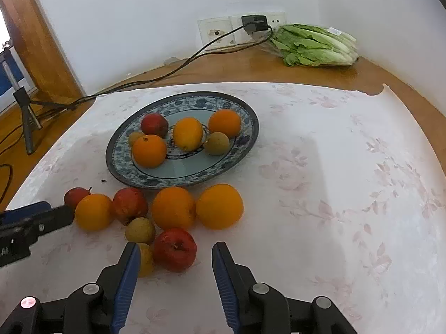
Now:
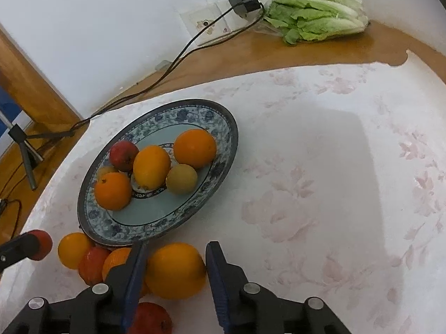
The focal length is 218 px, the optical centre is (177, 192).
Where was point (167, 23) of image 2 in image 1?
[184, 25]
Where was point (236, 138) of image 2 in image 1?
[256, 121]
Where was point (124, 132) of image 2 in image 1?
[145, 110]
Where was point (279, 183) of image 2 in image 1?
[284, 156]
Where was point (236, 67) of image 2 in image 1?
[242, 75]
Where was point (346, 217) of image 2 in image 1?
[330, 180]
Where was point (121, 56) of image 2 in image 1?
[136, 45]
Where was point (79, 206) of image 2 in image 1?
[108, 163]
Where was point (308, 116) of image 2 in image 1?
[302, 118]
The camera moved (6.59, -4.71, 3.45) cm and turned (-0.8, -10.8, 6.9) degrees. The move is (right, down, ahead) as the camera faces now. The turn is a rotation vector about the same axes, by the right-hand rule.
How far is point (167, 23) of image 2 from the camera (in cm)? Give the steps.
In image 1: (184, 25)
Lens distortion: too large to triangulate
Estimated depth ≈ 36.8 cm
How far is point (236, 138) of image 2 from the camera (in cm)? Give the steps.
In image 1: (256, 121)
Lens distortion: too large to triangulate
Estimated depth ≈ 15.5 cm
